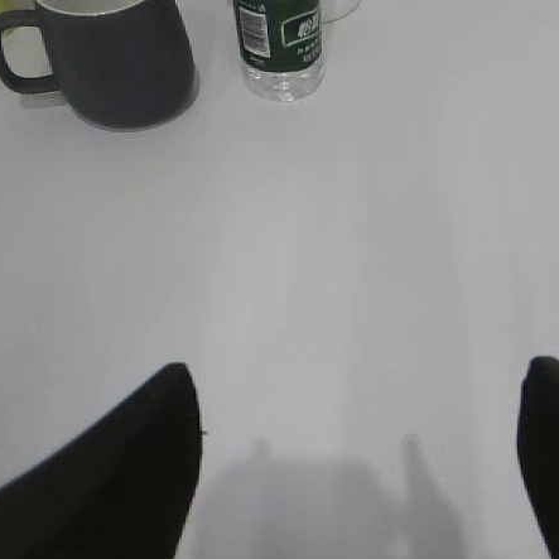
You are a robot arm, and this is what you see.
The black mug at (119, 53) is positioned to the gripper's left.
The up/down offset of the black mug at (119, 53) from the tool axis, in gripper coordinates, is 0.043 meters up.
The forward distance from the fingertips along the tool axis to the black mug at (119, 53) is 0.283 meters.
